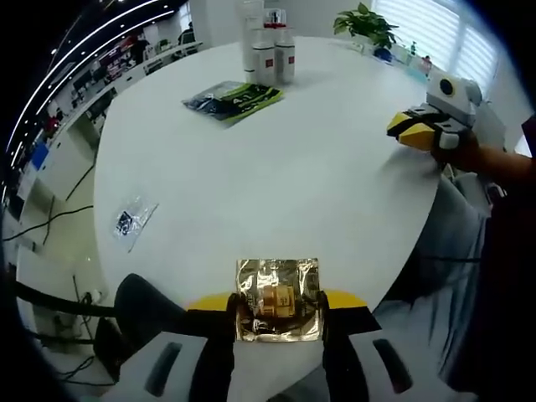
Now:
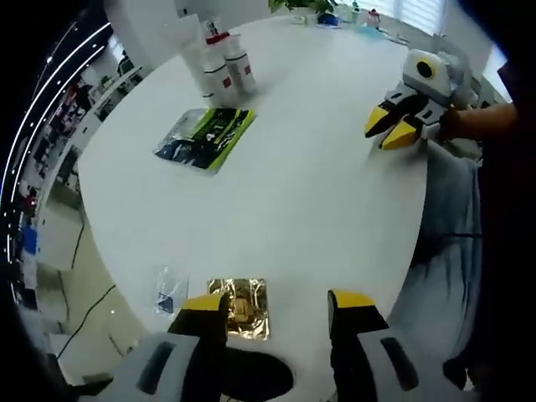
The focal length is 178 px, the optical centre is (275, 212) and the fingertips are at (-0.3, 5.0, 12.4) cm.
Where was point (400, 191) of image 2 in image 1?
[407, 202]
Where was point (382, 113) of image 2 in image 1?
[405, 117]
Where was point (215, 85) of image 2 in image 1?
[258, 62]
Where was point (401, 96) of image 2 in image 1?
[424, 111]
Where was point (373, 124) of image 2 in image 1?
[396, 124]
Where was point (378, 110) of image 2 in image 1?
[401, 115]
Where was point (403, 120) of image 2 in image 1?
[423, 122]
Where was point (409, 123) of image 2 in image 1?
[428, 125]
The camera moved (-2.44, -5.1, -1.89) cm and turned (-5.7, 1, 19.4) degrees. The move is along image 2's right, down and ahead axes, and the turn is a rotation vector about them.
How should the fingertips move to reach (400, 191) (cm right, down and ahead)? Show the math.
Same point in image 1: (407, 202)
Lens distortion: too large to triangulate
Depth ≈ 16.9 cm
Right of the camera ≈ 14.6 cm
Down from the camera ≈ -2.5 cm
From the fingertips = (right, down, depth) − fingertips = (14.6, -2.5, 16.9) − (-0.3, 5.0, 12.4) = (14.9, -7.5, 4.5) cm
Would the fingertips close on that exact spot? no
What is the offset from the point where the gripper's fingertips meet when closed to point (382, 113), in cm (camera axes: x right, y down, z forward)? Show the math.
Same point in image 1: (405, 117)
Lens distortion: too large to triangulate
Depth ≈ 15.4 cm
Right of the camera ≈ 12.3 cm
Down from the camera ≈ -11.4 cm
From the fingertips = (right, down, depth) − fingertips = (12.3, -11.4, 15.4) − (-0.3, 5.0, 12.4) = (12.6, -16.4, 3.0) cm
Would the fingertips close on that exact spot? no
